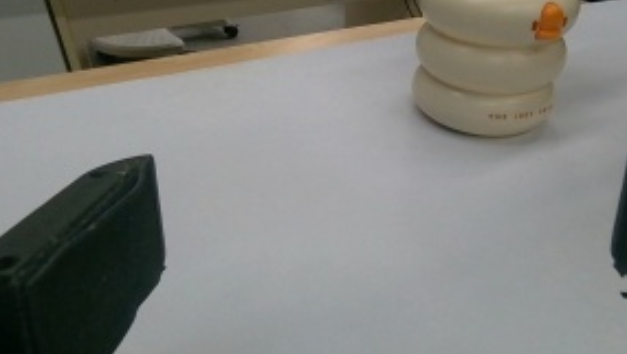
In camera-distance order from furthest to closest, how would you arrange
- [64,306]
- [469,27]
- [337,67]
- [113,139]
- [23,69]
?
[23,69] → [337,67] → [113,139] → [469,27] → [64,306]

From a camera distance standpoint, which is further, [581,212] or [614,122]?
[614,122]

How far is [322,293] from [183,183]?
0.389ft

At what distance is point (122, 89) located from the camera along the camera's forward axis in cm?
40.0

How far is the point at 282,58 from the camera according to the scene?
447 mm

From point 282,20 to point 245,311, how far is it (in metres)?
1.753

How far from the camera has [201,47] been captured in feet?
6.522

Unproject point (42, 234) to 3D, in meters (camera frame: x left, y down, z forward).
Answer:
(0.036, 0.007, 0.066)

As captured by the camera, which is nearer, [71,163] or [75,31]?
[71,163]

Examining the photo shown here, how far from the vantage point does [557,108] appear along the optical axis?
0.358m

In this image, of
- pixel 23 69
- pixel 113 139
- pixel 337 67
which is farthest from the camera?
pixel 23 69

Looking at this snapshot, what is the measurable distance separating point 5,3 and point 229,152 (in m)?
1.182

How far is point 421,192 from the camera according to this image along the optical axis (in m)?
0.280

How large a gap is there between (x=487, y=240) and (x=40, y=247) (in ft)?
0.732

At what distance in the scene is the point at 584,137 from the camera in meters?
0.324

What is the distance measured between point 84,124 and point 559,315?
327mm

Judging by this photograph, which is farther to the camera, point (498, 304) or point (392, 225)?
point (392, 225)

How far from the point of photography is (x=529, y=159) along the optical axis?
305 millimetres

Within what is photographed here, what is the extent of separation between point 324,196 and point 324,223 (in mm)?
23

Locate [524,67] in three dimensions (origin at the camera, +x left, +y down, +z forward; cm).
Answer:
(-13.2, -6.9, 28.8)

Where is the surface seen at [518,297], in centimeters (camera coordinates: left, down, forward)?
(-9.3, 5.5, 21.7)

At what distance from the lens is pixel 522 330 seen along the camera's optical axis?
20.3 centimetres

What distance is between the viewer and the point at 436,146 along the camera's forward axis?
0.320 meters
